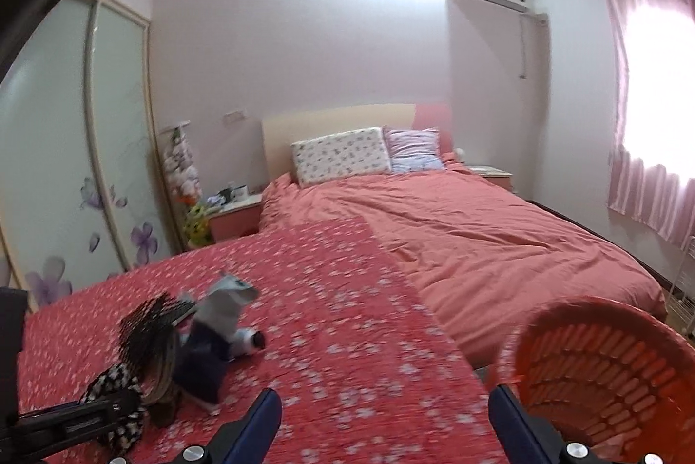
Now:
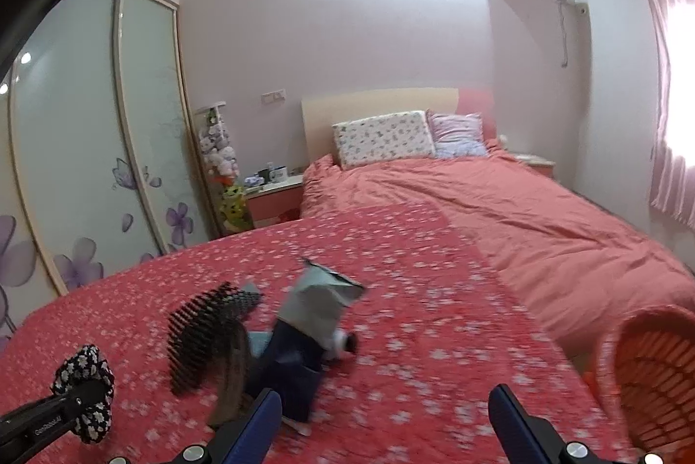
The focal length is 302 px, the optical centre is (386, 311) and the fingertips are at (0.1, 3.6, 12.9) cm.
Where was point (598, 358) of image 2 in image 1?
[501, 349]
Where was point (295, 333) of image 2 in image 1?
[206, 331]
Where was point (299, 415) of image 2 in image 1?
[211, 398]
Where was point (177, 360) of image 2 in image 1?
[128, 361]
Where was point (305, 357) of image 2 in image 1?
[214, 350]
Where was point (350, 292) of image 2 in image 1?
[246, 294]
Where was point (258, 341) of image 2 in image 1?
[184, 340]
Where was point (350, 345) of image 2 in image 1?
[258, 342]
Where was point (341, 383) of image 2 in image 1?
[249, 373]
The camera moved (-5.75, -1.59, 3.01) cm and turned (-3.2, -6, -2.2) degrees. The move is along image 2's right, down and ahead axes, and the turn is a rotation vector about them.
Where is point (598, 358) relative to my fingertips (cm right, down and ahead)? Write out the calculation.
In image 1: (501, 349)
Lens distortion: too large to triangulate
Estimated depth ≈ 21.2 cm
Right of the camera ≈ 18.3 cm
Down from the camera ≈ 4.1 cm
Offset = (right, down, depth) - fingertips = (18.3, 4.1, 21.2) - (0.1, 3.6, 12.9) = (18.2, 0.5, 8.3) cm
Would the fingertips close on that exact spot? no
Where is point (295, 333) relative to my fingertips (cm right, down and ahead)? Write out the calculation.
In image 1: (206, 331)
Lens distortion: too large to triangulate
Estimated depth ≈ 18.1 cm
Right of the camera ≈ -5.7 cm
Down from the camera ≈ 1.4 cm
Offset = (right, down, depth) - fingertips = (-5.7, 1.4, 18.1) - (0.1, 3.6, 12.9) = (-5.8, -2.2, 5.2) cm
Would the fingertips close on that exact spot? no
